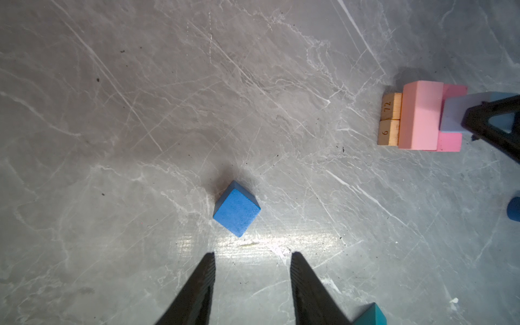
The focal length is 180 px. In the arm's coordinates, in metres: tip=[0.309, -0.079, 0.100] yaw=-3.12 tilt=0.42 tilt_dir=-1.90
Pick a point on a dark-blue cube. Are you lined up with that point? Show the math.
Dark-blue cube: pixel (237, 208)
Going straight down, the gripper lands at: (240, 219)
Error right in the picture ≈ -0.003 m
Error up in the picture ≈ 0.009 m
Picture right, in the arm's axes = (cos(yaw), sin(yaw)) = (cos(-3.12), sin(-3.12)) = (-1.000, -0.022)
Picture up, in the arm's axes = (-sin(yaw), cos(yaw)) = (0.022, -1.000)
Move = error right × picture right + error up × picture up = -0.003 × (-1.000, -0.022) + 0.009 × (0.022, -1.000) = (0.003, -0.009) m
New position = tip + move = (0.309, -0.079) + (0.003, -0.009) = (0.312, -0.088) m
Length of the move = √(0.003² + (-0.009)²) = 0.009 m
Lined up (within 0.02 m)? 0.009 < 0.02, so yes
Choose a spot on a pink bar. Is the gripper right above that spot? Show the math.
Pink bar: pixel (421, 106)
Going straight down, the gripper lands at: (240, 219)
Error right in the picture ≈ 0.172 m
Error up in the picture ≈ 0.091 m
Picture right, in the arm's axes = (cos(yaw), sin(yaw)) = (cos(-3.12), sin(-3.12)) = (-1.000, -0.022)
Picture up, in the arm's axes = (-sin(yaw), cos(yaw)) = (0.022, -1.000)
Move = error right × picture right + error up × picture up = 0.172 × (-1.000, -0.022) + 0.091 × (0.022, -1.000) = (-0.170, -0.095) m
New position = tip + move = (0.309, -0.079) + (-0.170, -0.095) = (0.139, -0.174) m
Length of the move = √((-0.170)² + (-0.095)²) = 0.195 m
Lined up (within 0.02 m)? 0.195 ≥ 0.02, so no
